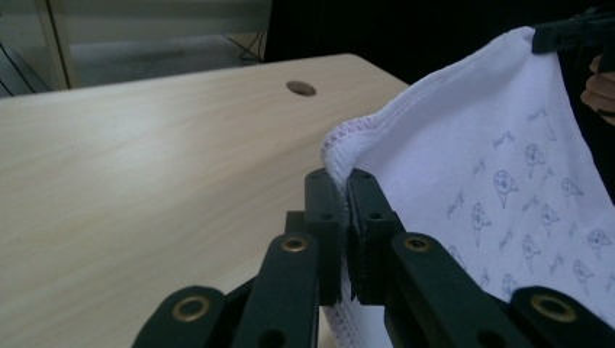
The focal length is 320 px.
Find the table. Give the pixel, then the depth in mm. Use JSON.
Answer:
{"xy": [145, 158], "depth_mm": 298}

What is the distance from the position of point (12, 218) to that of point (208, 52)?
2033 mm

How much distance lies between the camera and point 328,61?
614 mm

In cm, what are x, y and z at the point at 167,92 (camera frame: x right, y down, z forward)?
(-17.4, -10.2, 39.0)

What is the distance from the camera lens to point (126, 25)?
4.333ft

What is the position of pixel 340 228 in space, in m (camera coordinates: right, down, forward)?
(0.008, 0.014, 0.081)

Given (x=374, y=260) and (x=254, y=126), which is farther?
(x=254, y=126)

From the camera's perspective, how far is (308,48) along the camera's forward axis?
1487 millimetres

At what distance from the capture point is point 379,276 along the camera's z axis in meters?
0.079

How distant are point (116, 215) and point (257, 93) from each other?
26.2 centimetres

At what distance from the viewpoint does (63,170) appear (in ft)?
0.863

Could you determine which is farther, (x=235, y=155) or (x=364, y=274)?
(x=235, y=155)

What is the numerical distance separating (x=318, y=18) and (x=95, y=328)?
1451mm

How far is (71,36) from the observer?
1.188 m

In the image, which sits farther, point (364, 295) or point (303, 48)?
point (303, 48)

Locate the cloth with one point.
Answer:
(470, 152)

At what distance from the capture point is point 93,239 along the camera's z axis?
226 millimetres

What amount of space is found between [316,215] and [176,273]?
0.184 metres

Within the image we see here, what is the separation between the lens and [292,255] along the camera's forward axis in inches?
2.65
